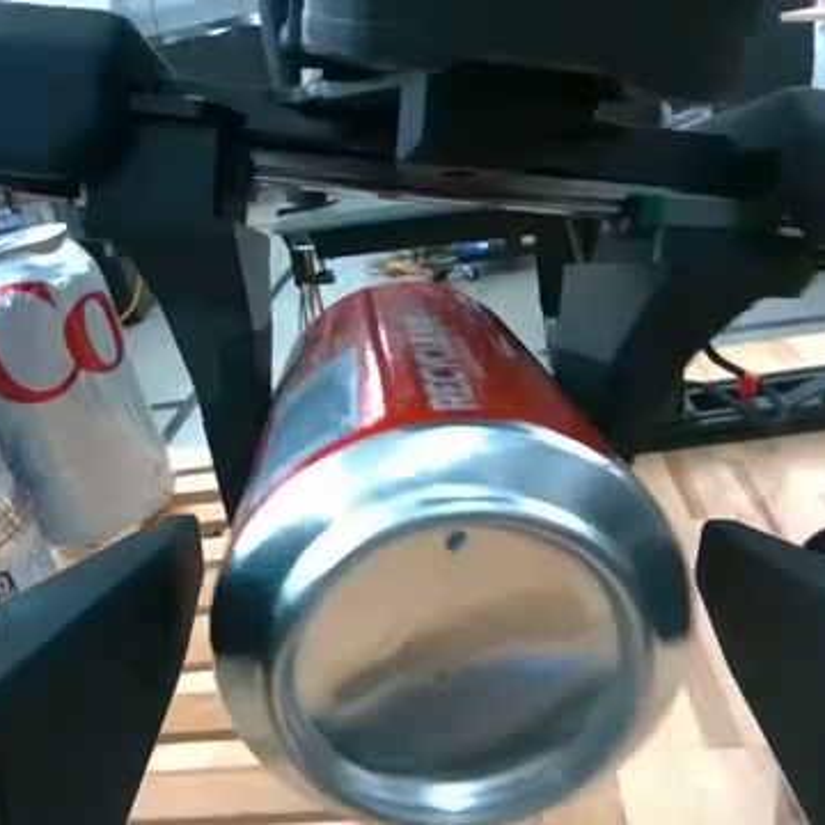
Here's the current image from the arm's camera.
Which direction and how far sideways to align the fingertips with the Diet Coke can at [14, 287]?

14.2 cm to the left

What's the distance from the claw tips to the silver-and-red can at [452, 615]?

2.9 cm

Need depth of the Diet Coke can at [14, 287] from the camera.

26.1 cm

